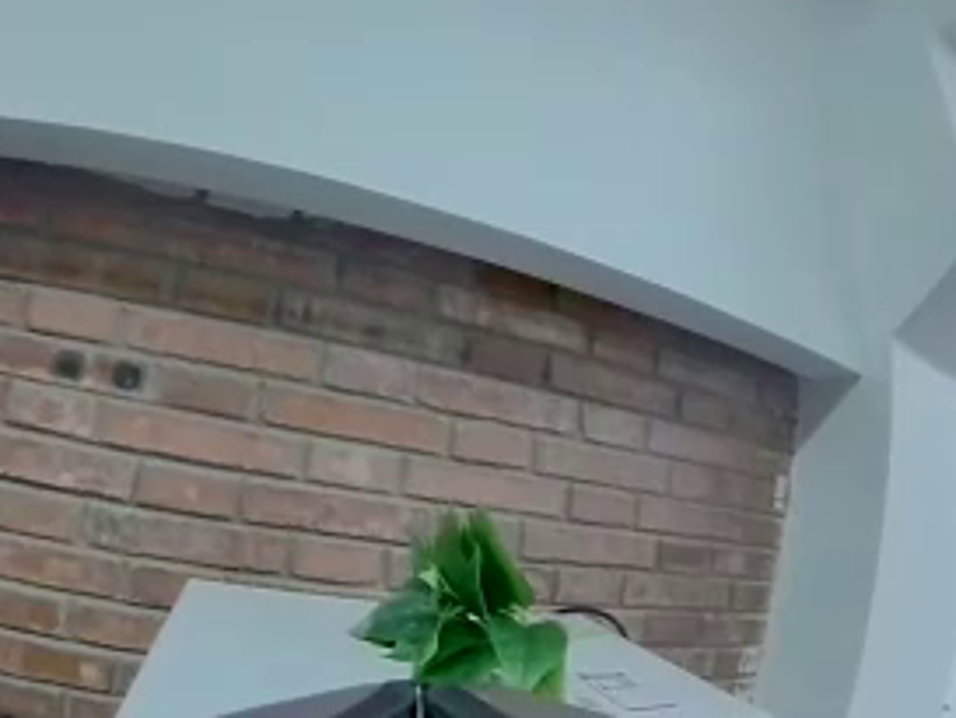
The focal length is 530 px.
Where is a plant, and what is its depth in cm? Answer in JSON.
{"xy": [470, 607], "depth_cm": 34.4}
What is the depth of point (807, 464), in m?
0.831
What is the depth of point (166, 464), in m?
0.570
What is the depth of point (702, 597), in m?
0.793
